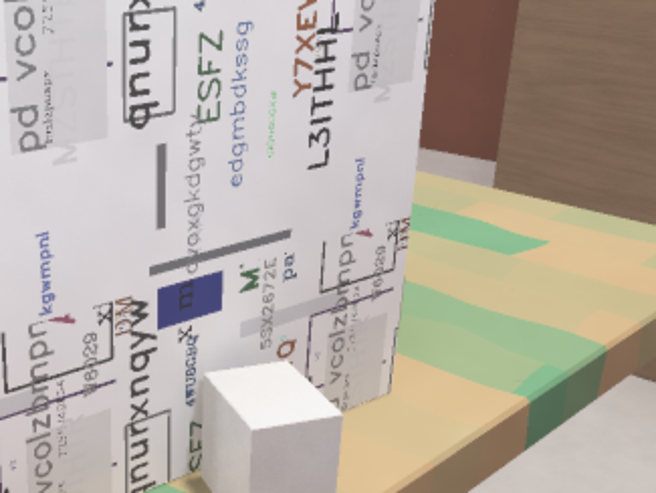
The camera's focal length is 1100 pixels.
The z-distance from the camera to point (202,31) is 359 mm.
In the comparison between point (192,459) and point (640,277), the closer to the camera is point (192,459).
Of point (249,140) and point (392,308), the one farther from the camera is point (392,308).
